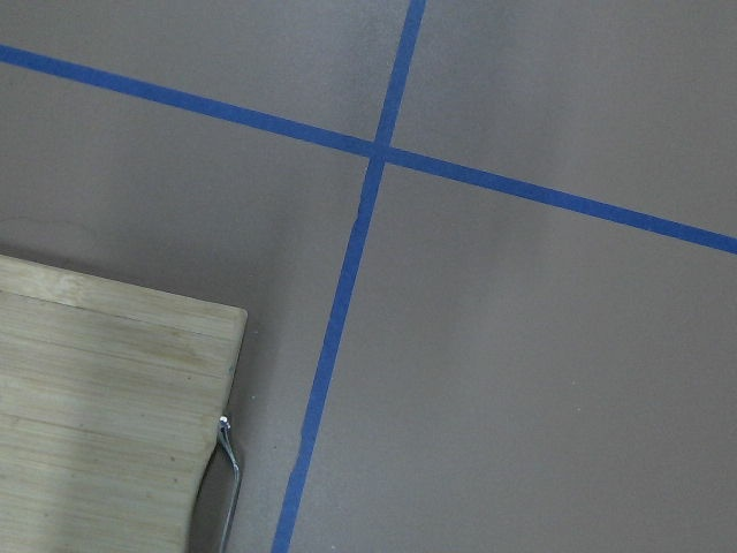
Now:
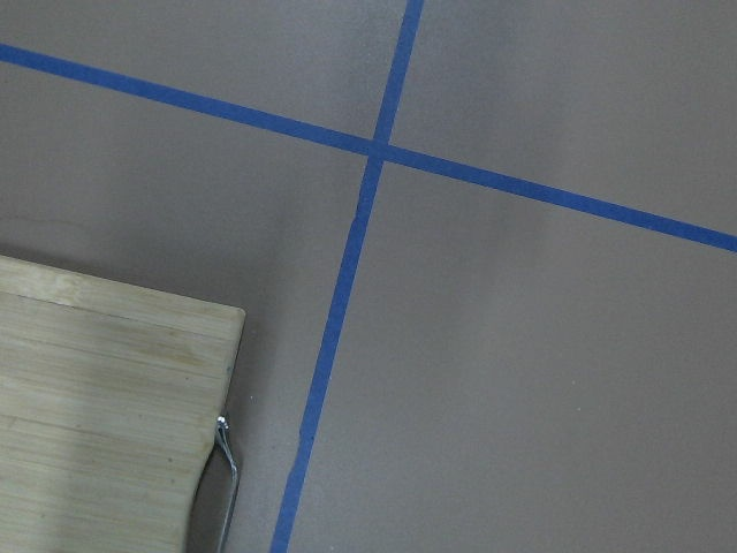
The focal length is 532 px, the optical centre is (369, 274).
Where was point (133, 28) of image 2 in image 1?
[136, 30]
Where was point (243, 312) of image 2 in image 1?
[245, 313]
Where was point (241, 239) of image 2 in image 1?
[243, 239]
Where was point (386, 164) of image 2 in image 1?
[387, 165]
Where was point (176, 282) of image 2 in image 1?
[179, 283]
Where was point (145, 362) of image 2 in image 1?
[148, 362]
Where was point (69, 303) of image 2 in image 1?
[73, 303]
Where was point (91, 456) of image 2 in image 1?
[94, 456]
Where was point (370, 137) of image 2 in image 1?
[371, 139]
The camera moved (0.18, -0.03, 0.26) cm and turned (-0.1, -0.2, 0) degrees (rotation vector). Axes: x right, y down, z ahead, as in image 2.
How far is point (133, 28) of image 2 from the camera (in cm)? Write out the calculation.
Match in image 1: (136, 30)
Lens distortion: small
Corrected for the turn = (136, 30) rotated by (0.1, 0.2, 0) degrees = (138, 29)
Disparity in x = 138 - 133 = 5 px, too small to triangulate
Estimated depth: about 32.9 cm
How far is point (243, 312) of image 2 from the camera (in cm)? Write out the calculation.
Match in image 1: (245, 313)
Lens distortion: small
Corrected for the turn = (245, 313) rotated by (0.1, 0.2, 0) degrees = (247, 312)
Disparity in x = 247 - 243 = 4 px, too small to triangulate
Estimated depth: about 31.9 cm
